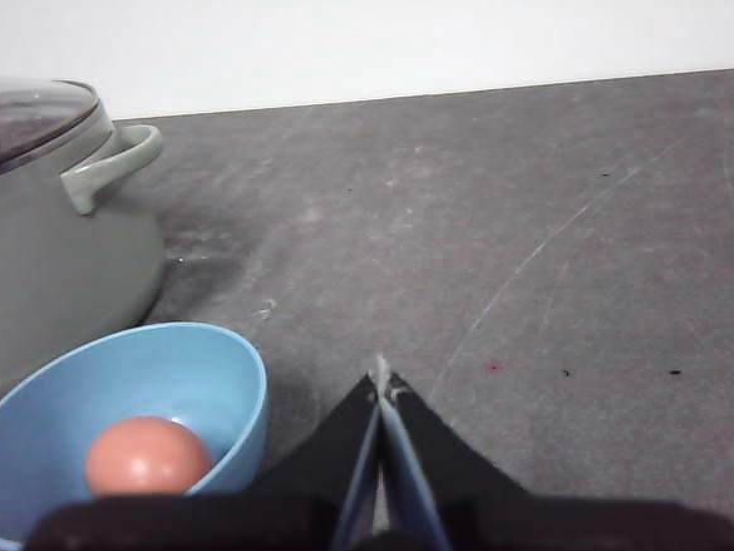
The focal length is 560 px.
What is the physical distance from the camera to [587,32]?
2.186 feet

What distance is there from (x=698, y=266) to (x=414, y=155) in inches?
11.68

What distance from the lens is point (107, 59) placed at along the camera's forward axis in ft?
2.606

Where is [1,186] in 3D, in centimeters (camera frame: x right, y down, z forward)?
(-17.2, -4.2, 27.3)

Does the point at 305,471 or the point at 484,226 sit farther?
the point at 484,226

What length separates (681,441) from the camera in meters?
0.248

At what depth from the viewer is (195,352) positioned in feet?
0.929

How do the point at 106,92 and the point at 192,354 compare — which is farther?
the point at 106,92

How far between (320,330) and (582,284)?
0.549 ft

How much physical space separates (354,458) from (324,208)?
16.50 inches

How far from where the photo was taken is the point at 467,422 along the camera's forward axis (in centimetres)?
27.5

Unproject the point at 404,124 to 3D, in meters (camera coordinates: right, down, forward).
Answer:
(0.044, -0.174, 0.654)

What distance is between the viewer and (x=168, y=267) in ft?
1.471

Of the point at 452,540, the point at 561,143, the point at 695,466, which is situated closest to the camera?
the point at 452,540

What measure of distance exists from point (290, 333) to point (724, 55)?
624mm

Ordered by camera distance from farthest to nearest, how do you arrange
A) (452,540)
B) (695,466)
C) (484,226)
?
(484,226)
(695,466)
(452,540)

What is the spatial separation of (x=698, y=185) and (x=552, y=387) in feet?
0.836

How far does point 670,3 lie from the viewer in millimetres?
633

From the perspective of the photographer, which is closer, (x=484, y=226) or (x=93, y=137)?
(x=93, y=137)

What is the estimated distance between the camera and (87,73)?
81.0 cm

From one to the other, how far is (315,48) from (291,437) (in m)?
0.588

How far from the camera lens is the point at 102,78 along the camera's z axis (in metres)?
0.810

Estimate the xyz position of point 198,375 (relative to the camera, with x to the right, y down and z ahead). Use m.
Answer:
(-0.084, 0.050, 0.286)
